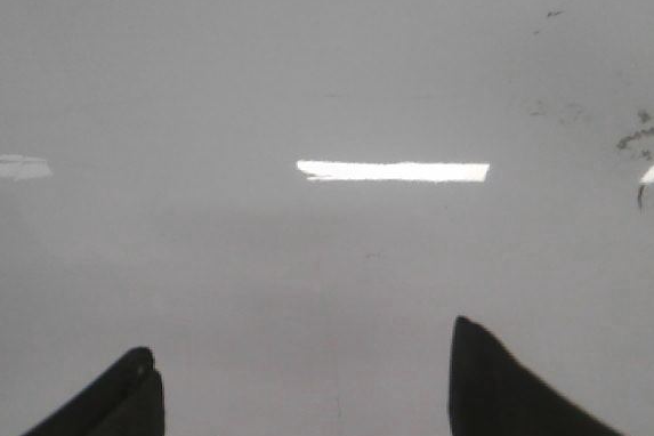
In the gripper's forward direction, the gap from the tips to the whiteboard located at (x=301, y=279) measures 22.2 centimetres.
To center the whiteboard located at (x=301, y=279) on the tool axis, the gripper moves 0.2 centimetres to the left and 8.2 centimetres down.
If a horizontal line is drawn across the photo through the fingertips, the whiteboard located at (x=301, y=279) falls above it.
